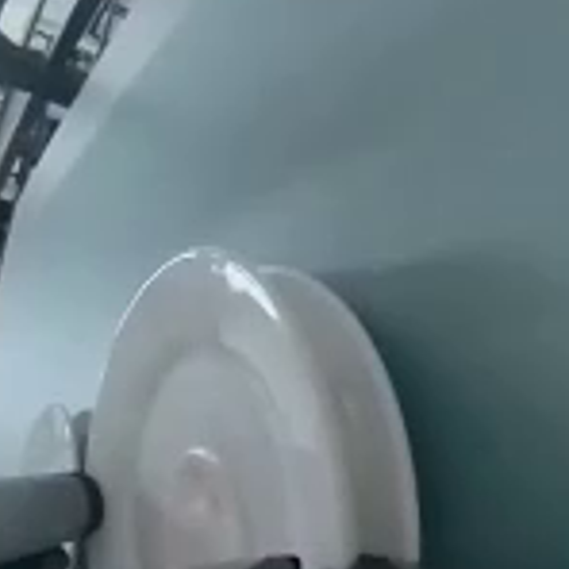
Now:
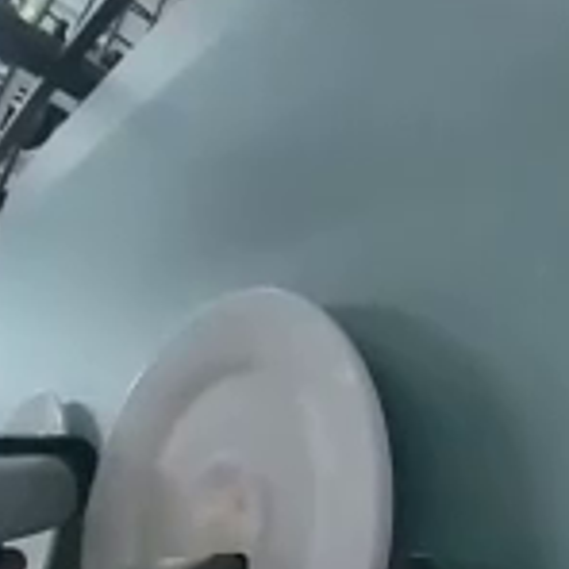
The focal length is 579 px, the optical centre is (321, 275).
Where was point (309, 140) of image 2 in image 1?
[279, 101]
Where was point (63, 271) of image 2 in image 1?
[71, 278]
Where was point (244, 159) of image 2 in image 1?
[220, 133]
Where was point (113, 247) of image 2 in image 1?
[111, 247]
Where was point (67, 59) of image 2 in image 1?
[52, 70]
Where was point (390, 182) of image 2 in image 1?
[361, 128]
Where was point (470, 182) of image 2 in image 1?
[443, 111]
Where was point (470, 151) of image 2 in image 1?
[439, 79]
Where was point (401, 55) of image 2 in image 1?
out of view
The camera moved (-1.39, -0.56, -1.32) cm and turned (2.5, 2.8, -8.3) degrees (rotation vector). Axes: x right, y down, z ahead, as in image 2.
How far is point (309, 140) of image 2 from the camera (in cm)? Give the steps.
Match in image 1: (279, 101)
Lens distortion: small
Corrected for the turn = (279, 101) rotated by (-2.5, -2.8, 8.3) degrees = (275, 121)
Disparity in x = 275 - 309 = -34 px
Pixels from centre = 275 - 321 = -46 px
Depth = (focal length × move right - pixels from centre × move ahead) / disparity = (579 × (-1.39) - (-46) × (-1.32)) / (-34) = (-804.81 - 60.72) / (-34) = -865.53 / (-34) = 25.5 cm
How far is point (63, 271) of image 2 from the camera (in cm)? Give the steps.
Match in image 1: (71, 278)
Lens distortion: too large to triangulate
Depth ≈ 43.6 cm
